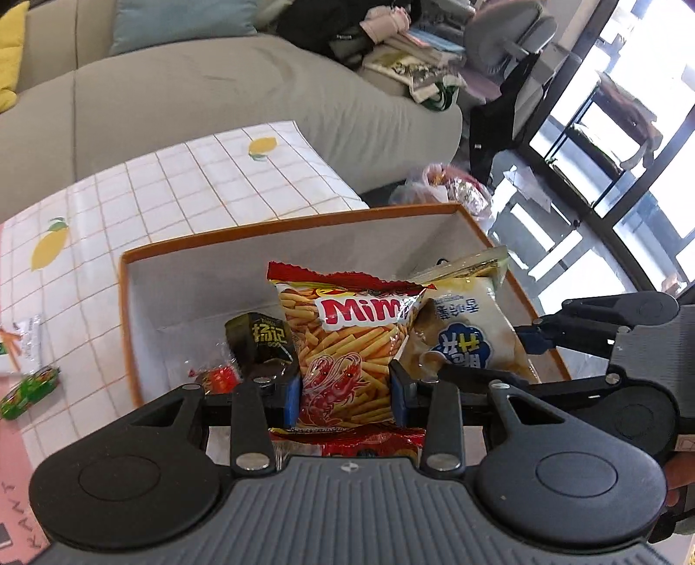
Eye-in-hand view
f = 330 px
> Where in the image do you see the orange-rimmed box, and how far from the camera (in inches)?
column 278, row 226, 8.5 in
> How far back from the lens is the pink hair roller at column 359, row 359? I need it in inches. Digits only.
not in frame
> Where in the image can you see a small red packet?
column 220, row 376
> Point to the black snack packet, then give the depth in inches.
column 261, row 343, 10.0 in
